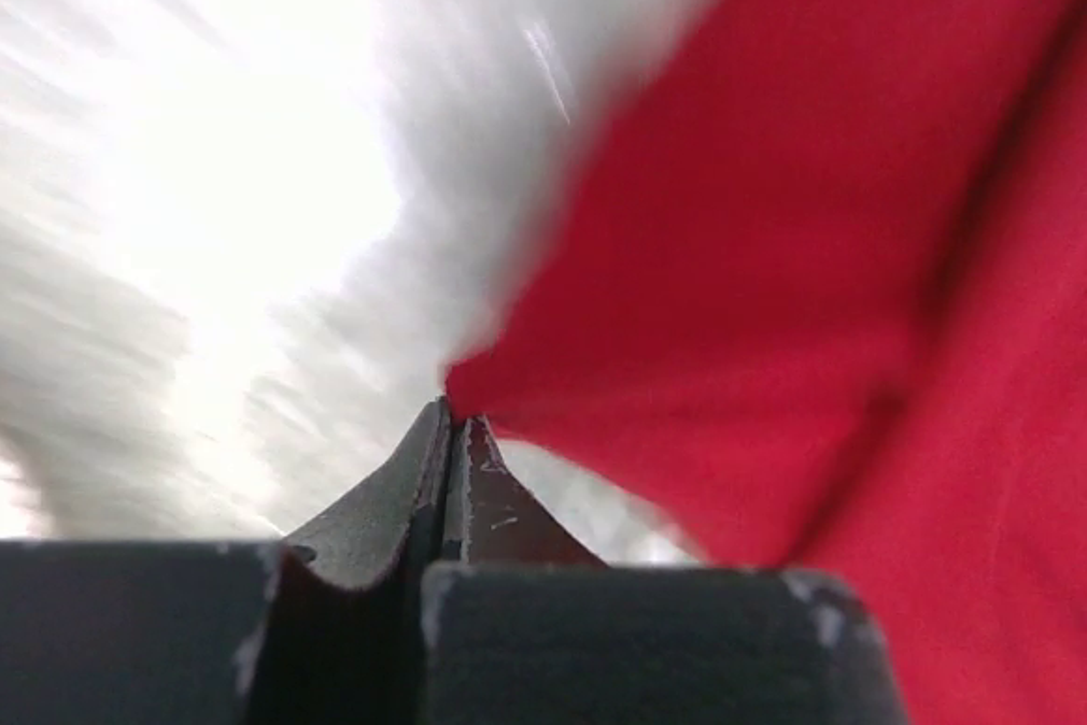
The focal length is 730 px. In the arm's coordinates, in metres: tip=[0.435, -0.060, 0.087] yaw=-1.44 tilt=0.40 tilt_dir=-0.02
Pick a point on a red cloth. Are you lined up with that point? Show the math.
Red cloth: pixel (798, 320)
Where the gripper would land: (454, 274)
Offset right in the picture ≈ 0.100 m
Offset up in the picture ≈ -0.011 m
Picture right, in the arm's axes = (cos(yaw), sin(yaw)) = (cos(-1.44), sin(-1.44)) = (0.130, -0.991)
Picture up, in the arm's axes = (-sin(yaw), cos(yaw)) = (0.991, 0.130)
Move = offset right · picture right + offset up · picture up = 0.100 · (0.130, -0.991) + (-0.011) · (0.991, 0.130) = (0.002, -0.101) m
New position = tip + move = (0.435, -0.060) + (0.002, -0.101) = (0.437, -0.161) m
Distance to move = √(0.002² + (-0.101)²) = 0.101 m
Lined up (within 0.02 m)? 0.101 ≥ 0.02, so no
